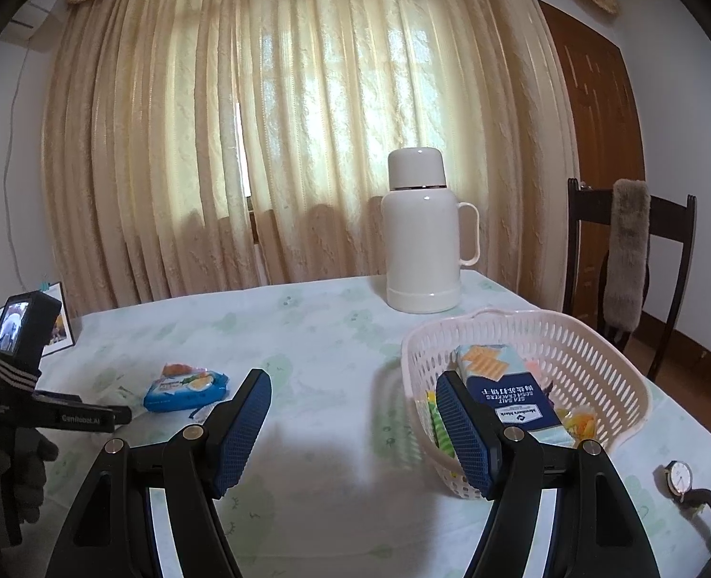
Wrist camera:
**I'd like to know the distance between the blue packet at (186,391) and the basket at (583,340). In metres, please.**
It's about 0.374 metres.

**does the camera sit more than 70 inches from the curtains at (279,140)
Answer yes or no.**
no

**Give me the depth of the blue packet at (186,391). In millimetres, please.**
250 millimetres from the camera.

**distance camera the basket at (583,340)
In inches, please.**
7.4 inches from the camera.

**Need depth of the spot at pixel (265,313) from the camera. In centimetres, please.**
The camera is 48.0 centimetres from the spot at pixel (265,313).

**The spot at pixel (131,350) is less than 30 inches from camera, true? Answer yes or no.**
yes

